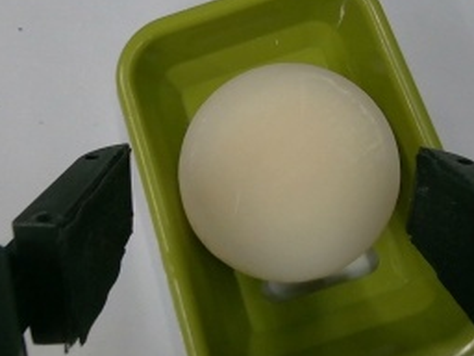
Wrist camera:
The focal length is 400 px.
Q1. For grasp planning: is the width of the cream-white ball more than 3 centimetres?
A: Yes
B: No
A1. A

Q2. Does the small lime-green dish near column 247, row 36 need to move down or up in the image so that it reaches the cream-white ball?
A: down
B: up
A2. A

